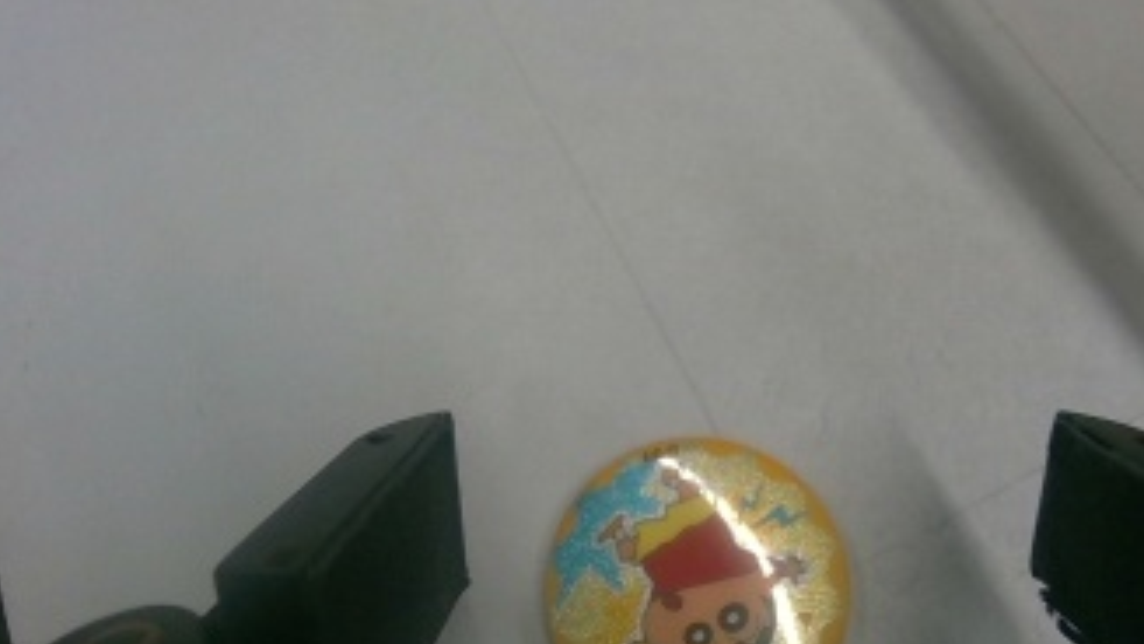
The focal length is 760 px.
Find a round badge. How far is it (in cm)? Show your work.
Pixel: (701, 582)
Edge pixels: (547, 589), (848, 589)
Apparent span = 848 − 547 = 301 px
True span ≈ 4.3 cm
Distance from the camera = focal length × true span ÷ apparent span = 760 × 4.3 ÷ 301 = 10.9 cm
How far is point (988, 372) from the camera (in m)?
0.127
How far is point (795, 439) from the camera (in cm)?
12.3
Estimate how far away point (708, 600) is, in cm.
10.8
